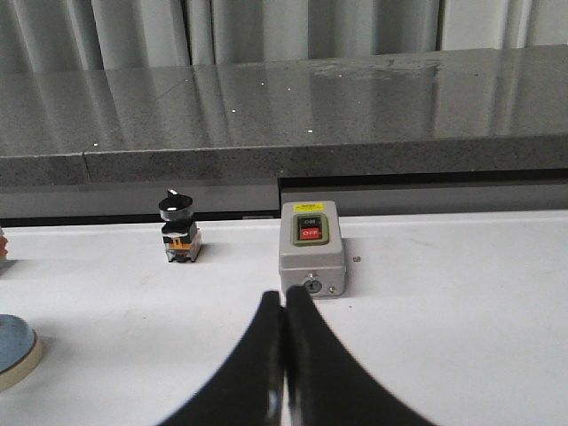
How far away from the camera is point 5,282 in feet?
1.48

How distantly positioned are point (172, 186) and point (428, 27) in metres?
0.78

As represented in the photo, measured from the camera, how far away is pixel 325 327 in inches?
3.62

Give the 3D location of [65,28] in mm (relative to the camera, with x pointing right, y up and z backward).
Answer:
(-530, 417, -1045)

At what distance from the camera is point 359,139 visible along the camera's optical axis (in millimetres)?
470

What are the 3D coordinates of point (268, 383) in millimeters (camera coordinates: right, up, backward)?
(-3, -30, -72)

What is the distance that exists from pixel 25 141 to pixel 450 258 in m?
0.53

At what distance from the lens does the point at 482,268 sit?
1.315 ft

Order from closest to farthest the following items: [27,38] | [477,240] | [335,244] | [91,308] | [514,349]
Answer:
[514,349], [335,244], [91,308], [477,240], [27,38]

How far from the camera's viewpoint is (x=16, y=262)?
0.48 meters

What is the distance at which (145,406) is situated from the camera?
0.30m

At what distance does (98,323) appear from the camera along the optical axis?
37.8cm

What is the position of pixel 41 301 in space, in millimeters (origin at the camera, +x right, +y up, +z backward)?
(-232, -92, -414)

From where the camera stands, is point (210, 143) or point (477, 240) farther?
point (210, 143)

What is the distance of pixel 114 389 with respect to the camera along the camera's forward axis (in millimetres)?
312

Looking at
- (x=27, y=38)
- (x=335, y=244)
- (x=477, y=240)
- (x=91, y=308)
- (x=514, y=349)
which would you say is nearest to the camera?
(x=514, y=349)

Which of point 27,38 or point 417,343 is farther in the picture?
point 27,38

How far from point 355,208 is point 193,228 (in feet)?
0.62

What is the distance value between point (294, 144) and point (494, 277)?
0.24 metres

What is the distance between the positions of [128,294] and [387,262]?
0.817ft

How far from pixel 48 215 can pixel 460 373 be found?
0.51m

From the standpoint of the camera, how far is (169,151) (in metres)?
0.49

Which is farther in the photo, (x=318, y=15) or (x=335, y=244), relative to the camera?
(x=318, y=15)
